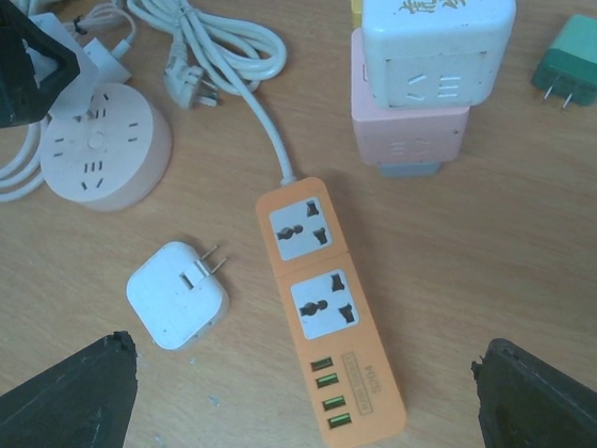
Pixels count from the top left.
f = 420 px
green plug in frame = True.
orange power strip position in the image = 323,301
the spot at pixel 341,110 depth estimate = 31.2 cm.
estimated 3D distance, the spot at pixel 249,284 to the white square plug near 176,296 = 5.0 cm.
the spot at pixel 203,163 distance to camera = 32.8 cm.
